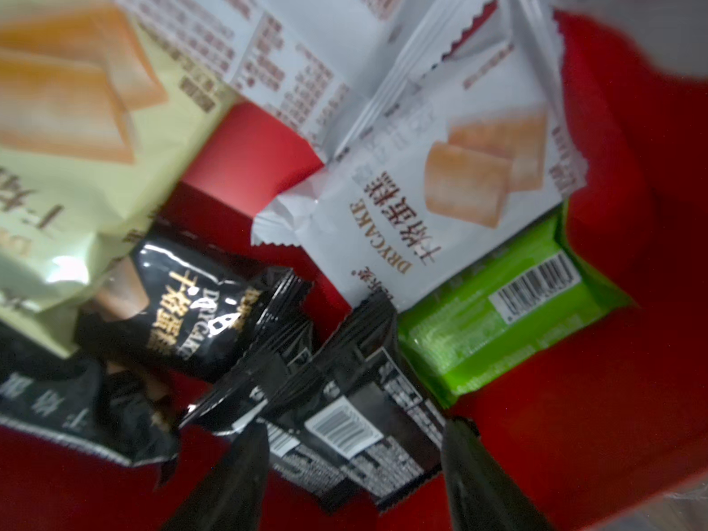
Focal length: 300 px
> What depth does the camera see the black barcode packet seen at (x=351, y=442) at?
~10.2 centimetres
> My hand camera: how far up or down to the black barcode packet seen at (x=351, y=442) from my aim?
down 0.8 centimetres
